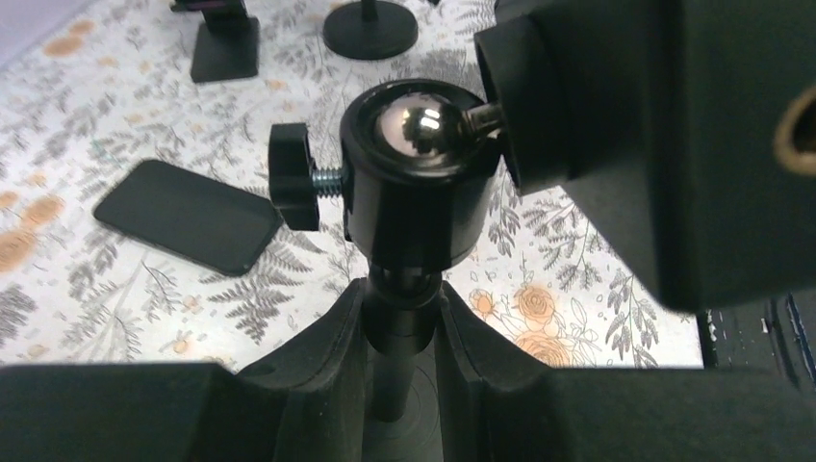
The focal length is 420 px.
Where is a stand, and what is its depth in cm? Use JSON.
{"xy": [369, 28], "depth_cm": 48.1}
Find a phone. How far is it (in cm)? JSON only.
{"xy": [196, 217], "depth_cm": 33.3}
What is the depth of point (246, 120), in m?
0.409
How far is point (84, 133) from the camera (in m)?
0.396
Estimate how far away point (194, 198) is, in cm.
34.2
